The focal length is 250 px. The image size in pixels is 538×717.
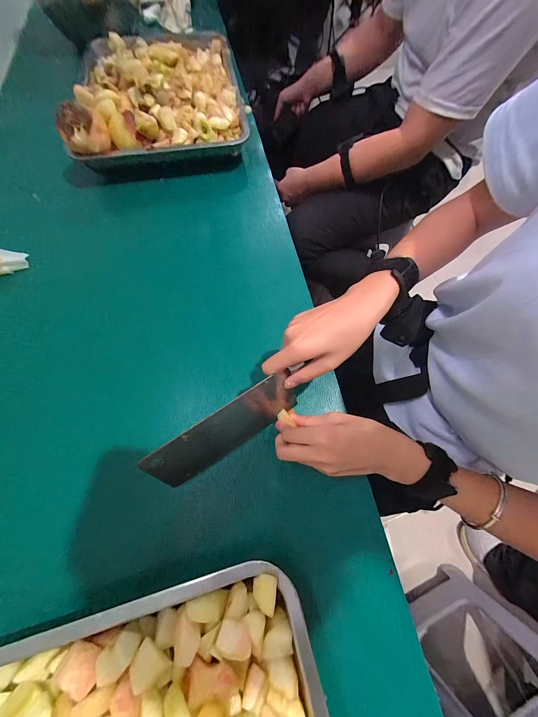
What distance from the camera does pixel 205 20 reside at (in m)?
0.860

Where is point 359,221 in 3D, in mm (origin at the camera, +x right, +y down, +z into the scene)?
(244, -371, 677)

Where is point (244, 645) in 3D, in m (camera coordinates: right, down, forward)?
(-0.021, 0.242, 0.212)

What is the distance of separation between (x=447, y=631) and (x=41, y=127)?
1.820 m

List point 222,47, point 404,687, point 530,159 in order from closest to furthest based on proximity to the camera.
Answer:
point 530,159, point 404,687, point 222,47

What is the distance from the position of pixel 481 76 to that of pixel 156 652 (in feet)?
2.992

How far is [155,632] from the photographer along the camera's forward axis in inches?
9.11

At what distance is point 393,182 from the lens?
2.035 feet

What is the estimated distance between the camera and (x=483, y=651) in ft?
2.551

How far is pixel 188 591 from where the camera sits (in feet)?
0.748

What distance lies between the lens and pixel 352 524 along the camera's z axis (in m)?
0.299

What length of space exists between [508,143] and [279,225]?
1.026ft

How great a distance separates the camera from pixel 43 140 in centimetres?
54.8

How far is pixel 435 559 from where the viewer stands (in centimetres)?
85.7

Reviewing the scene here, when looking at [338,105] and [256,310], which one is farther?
[338,105]

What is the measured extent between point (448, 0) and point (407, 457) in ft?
2.545

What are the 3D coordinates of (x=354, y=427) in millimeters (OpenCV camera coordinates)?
(93, 74, 270)

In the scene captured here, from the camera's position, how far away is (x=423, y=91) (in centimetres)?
48.9

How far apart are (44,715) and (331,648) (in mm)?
246

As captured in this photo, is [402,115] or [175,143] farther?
[402,115]

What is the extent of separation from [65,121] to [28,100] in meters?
0.343

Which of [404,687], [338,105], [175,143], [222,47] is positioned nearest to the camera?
[404,687]

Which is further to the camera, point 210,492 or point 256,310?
point 256,310
